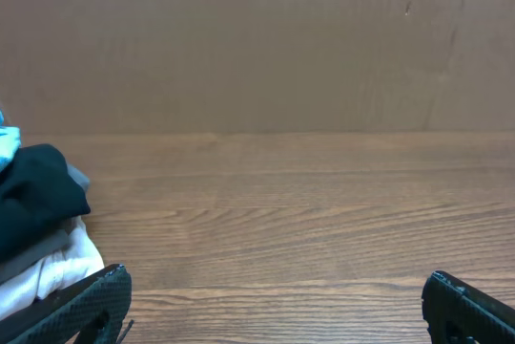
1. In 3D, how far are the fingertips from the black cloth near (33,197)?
24.2 cm
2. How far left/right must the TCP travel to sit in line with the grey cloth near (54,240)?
Left by 19.7 cm
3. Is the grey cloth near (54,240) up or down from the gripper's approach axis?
Down
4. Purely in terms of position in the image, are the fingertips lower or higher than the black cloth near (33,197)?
Lower
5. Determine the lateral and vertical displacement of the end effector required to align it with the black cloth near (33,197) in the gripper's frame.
Left by 19.3 cm / down by 5.1 cm
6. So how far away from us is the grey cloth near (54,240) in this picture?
27.0 cm
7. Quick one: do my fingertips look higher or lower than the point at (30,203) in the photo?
Lower
